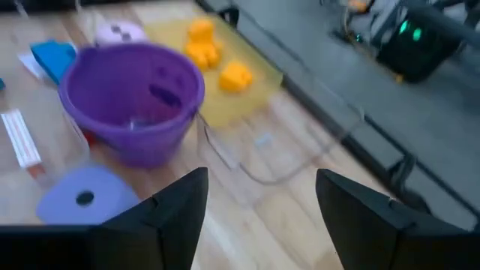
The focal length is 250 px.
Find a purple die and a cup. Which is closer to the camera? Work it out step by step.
Purple die: at (83, 196), depth ≈ 25.9 cm
Cup: at (136, 98), depth ≈ 39.8 cm
Comparison: 25.9 < 39.8
Closer: purple die
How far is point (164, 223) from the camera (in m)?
0.061
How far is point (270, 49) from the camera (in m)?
2.357
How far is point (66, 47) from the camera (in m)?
0.419
